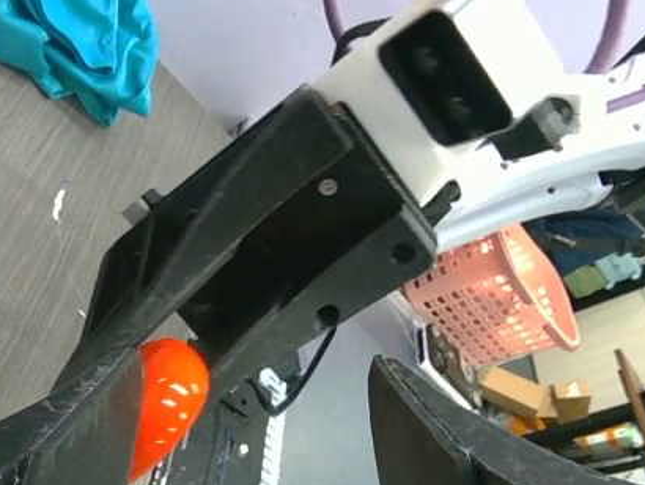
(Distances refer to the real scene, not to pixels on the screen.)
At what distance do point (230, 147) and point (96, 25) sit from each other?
0.381 metres

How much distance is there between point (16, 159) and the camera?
1.466ft

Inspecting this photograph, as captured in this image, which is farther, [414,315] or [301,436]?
[414,315]

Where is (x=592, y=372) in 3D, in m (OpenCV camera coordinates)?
(1.488, 0.725, 3.518)

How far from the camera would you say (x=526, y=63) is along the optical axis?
0.610 ft

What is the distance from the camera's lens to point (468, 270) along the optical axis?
924 mm

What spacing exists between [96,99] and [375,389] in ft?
1.554

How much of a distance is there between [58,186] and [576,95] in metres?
0.394

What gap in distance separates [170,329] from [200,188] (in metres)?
0.311

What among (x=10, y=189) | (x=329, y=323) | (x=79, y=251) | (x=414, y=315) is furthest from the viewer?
(x=414, y=315)

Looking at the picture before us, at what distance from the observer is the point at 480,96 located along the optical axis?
18.9 cm

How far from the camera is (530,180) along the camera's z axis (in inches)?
15.74

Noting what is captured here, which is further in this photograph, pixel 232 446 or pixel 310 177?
pixel 232 446

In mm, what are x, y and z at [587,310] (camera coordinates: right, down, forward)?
(1549, 409, 3760)

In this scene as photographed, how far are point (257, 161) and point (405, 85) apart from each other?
2.22 inches

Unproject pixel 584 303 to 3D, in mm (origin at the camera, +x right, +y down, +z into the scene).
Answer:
(1543, 366, 3795)

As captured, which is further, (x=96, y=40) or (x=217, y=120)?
(x=217, y=120)

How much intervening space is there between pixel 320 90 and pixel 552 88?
73 millimetres

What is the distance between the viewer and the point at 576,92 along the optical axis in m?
0.194

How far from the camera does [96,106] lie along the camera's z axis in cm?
53.6

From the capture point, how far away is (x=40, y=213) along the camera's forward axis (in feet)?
1.453

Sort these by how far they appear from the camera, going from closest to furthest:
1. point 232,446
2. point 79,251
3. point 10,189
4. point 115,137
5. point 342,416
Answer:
1. point 10,189
2. point 79,251
3. point 232,446
4. point 115,137
5. point 342,416

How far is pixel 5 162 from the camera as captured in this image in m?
0.437
